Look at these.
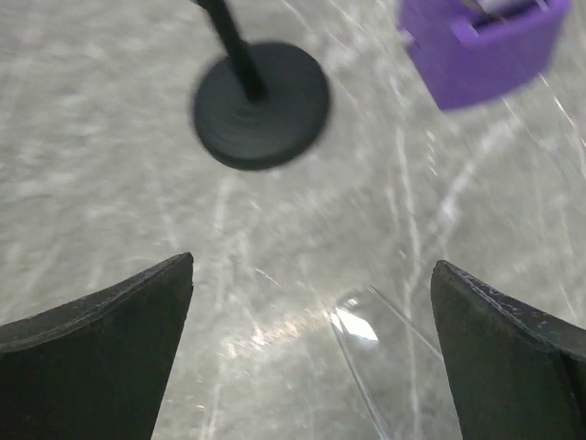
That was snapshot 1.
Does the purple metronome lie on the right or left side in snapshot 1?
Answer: right
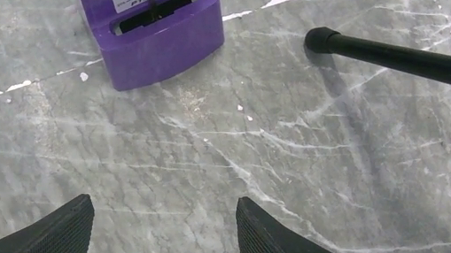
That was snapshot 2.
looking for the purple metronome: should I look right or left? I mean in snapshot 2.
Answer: left
